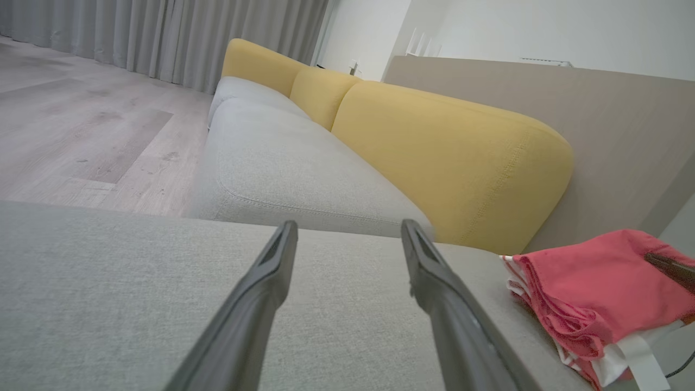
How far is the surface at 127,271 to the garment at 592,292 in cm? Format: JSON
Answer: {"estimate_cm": 45.6}
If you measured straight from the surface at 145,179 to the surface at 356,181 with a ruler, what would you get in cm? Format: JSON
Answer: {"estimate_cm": 85.5}
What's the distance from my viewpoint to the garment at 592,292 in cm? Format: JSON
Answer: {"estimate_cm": 29.0}
